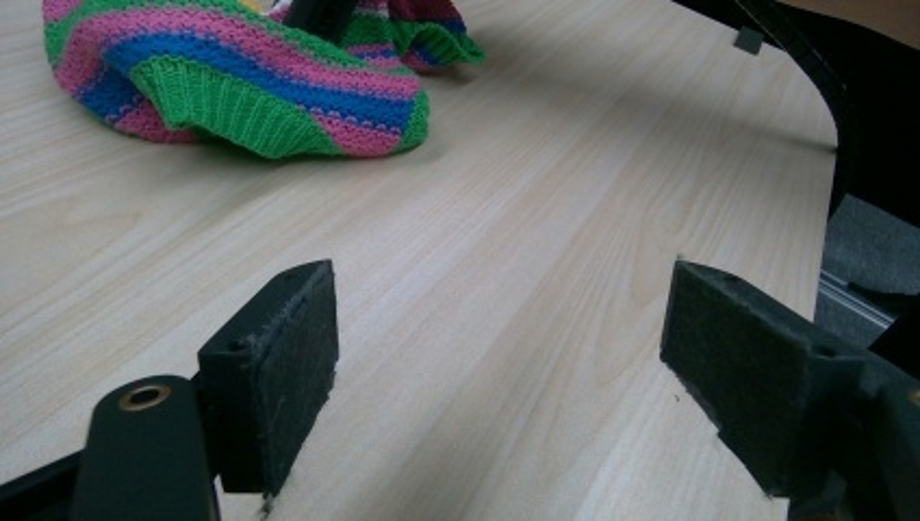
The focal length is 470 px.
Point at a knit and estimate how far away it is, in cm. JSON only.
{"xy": [187, 70], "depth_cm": 16.6}
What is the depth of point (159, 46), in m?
0.161
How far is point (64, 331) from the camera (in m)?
0.140
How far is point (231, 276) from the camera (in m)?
0.162
